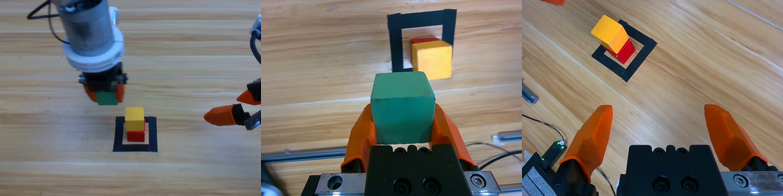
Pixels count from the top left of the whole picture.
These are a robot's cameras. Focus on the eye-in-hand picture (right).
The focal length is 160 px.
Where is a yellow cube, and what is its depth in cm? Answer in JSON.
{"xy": [608, 32], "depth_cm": 25.6}
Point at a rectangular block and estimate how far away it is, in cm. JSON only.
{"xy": [625, 52], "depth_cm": 30.5}
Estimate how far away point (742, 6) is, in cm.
31.4
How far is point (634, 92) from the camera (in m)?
0.319
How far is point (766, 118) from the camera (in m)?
0.280
